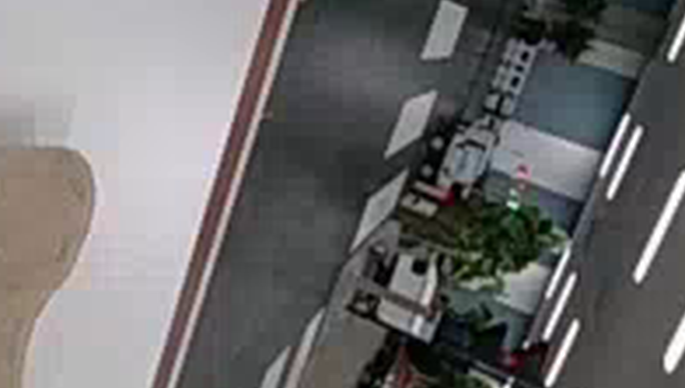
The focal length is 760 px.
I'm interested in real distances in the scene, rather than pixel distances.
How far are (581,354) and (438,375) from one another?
2.85m

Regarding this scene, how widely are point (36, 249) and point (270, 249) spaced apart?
4040 millimetres

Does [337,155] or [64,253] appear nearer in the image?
[64,253]

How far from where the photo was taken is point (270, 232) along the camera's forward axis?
4.21 metres

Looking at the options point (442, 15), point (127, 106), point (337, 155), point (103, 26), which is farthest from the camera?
point (442, 15)

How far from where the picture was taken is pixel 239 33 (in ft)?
1.60

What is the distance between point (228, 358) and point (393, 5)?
242.9 centimetres

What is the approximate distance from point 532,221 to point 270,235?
6209 millimetres

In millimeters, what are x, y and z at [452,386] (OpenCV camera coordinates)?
(1603, 2879, 11885)

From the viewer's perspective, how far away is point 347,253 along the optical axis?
6853mm

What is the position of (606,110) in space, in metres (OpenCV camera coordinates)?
(4.474, -1.466, 13.603)

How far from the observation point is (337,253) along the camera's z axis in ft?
20.89

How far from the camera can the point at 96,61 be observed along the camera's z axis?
0.35 m

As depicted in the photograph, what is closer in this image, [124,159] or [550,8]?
[124,159]

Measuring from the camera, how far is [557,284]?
40.682 feet

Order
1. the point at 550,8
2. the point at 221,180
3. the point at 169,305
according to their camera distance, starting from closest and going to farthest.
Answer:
the point at 169,305 < the point at 221,180 < the point at 550,8

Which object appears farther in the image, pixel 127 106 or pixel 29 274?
pixel 127 106

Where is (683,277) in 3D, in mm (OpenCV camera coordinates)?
(2882, 705, 6941)

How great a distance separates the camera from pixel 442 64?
7.74 m

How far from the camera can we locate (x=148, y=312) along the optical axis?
531 mm

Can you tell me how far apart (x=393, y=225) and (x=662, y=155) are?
3.63 meters

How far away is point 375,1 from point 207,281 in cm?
195.7

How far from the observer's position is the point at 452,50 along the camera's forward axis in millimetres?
8081
